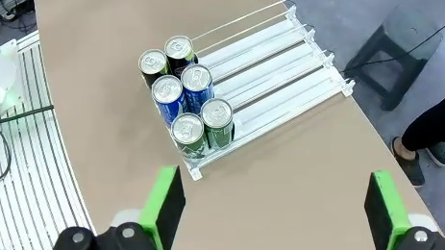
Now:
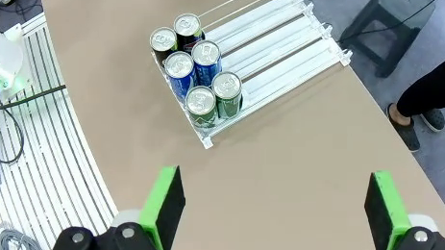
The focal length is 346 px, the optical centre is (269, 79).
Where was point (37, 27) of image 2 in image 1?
[32, 44]
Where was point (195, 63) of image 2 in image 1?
[184, 89]
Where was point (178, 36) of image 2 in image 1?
[169, 58]
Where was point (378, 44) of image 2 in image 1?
[383, 76]
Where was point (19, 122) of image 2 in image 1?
[8, 140]
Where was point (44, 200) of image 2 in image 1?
[28, 221]
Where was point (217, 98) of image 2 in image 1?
[206, 127]
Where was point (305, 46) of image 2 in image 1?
[304, 75]
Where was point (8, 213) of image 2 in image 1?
out of view
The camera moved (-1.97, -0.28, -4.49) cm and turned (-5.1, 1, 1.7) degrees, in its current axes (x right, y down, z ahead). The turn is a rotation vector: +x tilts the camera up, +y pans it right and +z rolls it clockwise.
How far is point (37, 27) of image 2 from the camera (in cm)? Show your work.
Same point in image 1: (32, 44)
Lens distortion: too large to triangulate
Estimated depth ≈ 89.6 cm
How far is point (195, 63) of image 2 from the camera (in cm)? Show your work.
Same point in image 1: (184, 89)
Lens distortion: small
Without the rotation = (184, 89) rotated by (5.1, -1, -1.7) degrees = (177, 61)
Disparity in x = 177 - 195 = -18 px
Pixels from centre = 177 - 269 = -92 px
Depth = (focal length × move right - pixels from centre × move ahead) / disparity = (346 × (-1.97) - (-92) × (-4.49)) / (-18) = (-681.62 - 413.08) / (-18) = -1094.7 / (-18) = 60.8 cm
